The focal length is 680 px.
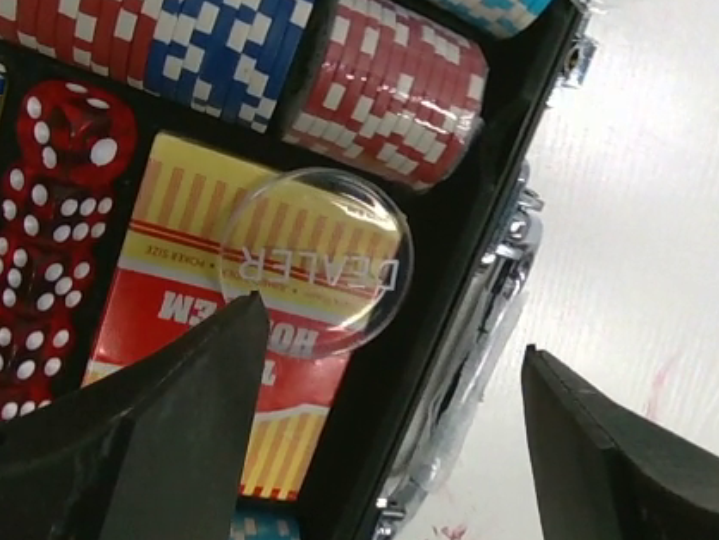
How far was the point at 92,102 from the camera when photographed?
15.1 centimetres

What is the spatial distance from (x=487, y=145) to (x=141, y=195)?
0.278ft

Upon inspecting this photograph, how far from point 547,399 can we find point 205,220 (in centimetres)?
9.1

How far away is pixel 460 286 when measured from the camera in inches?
7.22

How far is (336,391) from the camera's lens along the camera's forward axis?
190 millimetres

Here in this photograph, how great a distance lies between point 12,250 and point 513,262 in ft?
0.460

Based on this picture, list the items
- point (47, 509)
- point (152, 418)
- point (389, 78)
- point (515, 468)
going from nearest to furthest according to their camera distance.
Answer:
point (47, 509) → point (152, 418) → point (389, 78) → point (515, 468)

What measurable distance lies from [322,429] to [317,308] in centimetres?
4.0

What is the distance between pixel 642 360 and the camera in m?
0.254

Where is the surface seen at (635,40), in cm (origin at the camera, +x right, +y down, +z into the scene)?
(8.9, -7.4, 21.1)

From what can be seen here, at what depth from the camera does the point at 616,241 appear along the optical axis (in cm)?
23.4

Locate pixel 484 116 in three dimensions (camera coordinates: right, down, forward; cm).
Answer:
(3.2, -3.9, 17.1)

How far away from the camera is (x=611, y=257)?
0.235m

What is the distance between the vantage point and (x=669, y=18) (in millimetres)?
211

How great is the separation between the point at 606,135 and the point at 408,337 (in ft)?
0.325

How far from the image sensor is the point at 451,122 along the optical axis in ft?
0.502

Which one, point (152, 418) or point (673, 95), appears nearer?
point (152, 418)

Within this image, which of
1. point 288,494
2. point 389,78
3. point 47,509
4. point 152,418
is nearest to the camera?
point 47,509

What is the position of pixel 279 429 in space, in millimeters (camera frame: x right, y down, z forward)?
(-22, 44, 189)

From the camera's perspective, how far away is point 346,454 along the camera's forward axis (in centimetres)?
19.5

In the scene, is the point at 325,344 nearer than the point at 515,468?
Yes

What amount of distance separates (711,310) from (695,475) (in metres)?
0.206

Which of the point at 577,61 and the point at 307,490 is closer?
the point at 577,61
